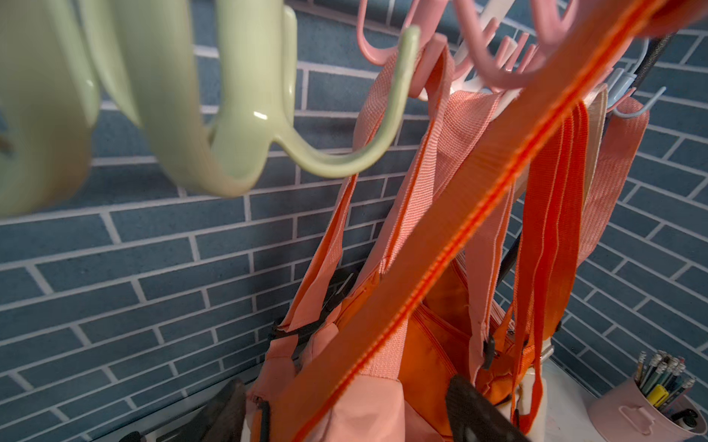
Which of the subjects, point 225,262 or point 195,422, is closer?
point 195,422

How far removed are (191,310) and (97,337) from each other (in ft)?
0.32

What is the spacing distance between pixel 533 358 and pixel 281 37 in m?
0.35

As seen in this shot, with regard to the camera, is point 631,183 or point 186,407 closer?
point 186,407

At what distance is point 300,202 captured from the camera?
0.34m

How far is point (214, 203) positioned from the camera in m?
0.28

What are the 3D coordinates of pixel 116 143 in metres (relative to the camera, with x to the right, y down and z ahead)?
(-0.196, -0.060, 0.206)

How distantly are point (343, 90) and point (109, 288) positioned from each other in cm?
32.7

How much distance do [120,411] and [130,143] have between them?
0.40 metres

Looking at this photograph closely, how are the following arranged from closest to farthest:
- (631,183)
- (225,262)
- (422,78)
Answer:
(422,78), (225,262), (631,183)

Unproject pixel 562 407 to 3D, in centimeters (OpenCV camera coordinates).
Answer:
(43.2, 36.0, 51.0)

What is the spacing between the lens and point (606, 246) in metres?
0.56

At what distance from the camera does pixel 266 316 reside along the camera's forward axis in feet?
1.40

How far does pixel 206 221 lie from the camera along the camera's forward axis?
0.28m

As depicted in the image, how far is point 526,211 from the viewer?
0.22 metres

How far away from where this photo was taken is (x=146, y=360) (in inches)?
13.18

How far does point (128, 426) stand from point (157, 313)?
0.23 metres

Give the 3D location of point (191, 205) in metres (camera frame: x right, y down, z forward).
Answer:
(-0.173, -0.015, 0.264)

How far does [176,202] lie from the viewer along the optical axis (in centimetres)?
25.4

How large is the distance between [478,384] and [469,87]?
1.165 ft

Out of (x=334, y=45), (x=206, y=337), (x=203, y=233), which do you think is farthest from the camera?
(x=206, y=337)

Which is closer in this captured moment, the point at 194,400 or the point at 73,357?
the point at 73,357

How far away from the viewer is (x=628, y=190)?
51.9 cm
